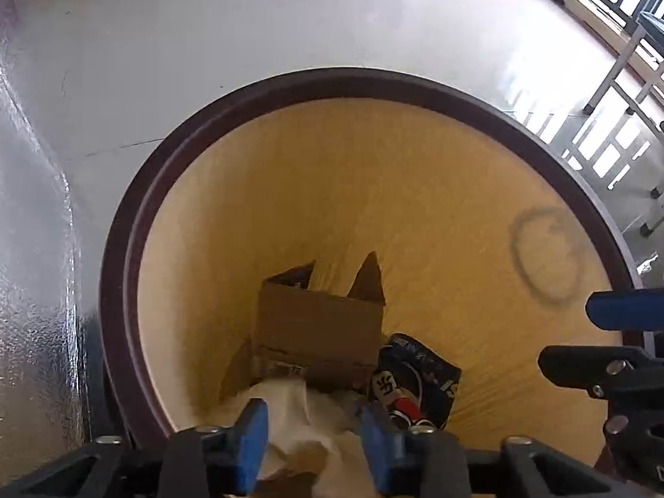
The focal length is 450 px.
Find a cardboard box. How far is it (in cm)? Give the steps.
Location: (323, 338)
Edges: (256, 316), (382, 322)
Size in pixels = √((382 - 256)² + (322 - 316)²) = 126 px
Physical size ≈ 8.9 cm
Distance = focal length × physical size / size in pixels = 450 × 8.9 / 126 = 31.8 cm
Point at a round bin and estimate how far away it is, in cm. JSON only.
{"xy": [490, 241], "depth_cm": 26.9}
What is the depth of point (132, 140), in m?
0.84
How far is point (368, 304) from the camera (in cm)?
32.1
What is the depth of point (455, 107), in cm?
22.8
